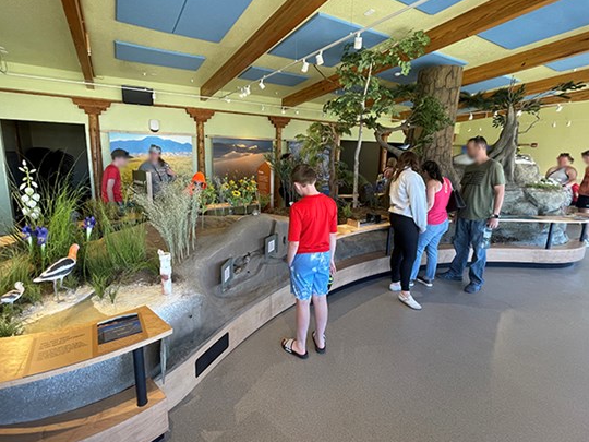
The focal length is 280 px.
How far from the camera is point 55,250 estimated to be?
1.79 m

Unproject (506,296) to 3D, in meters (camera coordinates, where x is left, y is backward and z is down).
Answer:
(-2.46, -3.38, 0.86)

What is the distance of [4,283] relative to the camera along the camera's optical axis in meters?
1.52

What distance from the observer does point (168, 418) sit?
1.62 meters

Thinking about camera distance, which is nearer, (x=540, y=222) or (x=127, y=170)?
(x=540, y=222)

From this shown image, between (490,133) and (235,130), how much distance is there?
973cm

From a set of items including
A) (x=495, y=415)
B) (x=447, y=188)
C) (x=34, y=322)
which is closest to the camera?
(x=34, y=322)

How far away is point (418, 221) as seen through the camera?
114 inches

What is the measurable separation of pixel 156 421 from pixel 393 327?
204cm

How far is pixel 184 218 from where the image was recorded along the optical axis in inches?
78.7

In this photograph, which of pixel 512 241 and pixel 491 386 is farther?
pixel 512 241

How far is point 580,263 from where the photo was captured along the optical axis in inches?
182

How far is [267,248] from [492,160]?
281cm

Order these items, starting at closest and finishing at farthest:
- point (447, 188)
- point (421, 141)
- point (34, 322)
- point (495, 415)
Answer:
point (34, 322) → point (495, 415) → point (447, 188) → point (421, 141)

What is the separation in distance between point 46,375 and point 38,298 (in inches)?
30.3

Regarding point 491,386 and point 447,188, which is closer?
point 491,386

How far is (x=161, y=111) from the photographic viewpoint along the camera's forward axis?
20.2 ft

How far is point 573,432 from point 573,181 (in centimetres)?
627

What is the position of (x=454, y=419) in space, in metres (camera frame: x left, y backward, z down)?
(-0.96, -1.76, 1.19)

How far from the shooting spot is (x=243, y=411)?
1.73 meters

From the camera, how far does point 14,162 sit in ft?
19.3

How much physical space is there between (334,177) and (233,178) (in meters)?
3.71

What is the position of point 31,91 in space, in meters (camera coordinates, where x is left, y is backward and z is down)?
(4.83, -4.76, -2.39)
